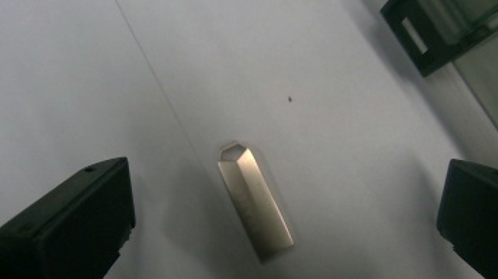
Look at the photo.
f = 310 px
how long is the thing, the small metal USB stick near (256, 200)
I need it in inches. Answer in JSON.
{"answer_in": 1.5}

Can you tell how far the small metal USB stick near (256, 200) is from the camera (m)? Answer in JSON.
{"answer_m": 0.104}

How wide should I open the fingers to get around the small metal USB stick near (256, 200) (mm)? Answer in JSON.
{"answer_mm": 12}

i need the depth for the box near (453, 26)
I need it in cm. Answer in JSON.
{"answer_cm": 8.0}

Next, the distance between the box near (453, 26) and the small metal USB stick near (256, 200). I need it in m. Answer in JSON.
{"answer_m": 0.075}

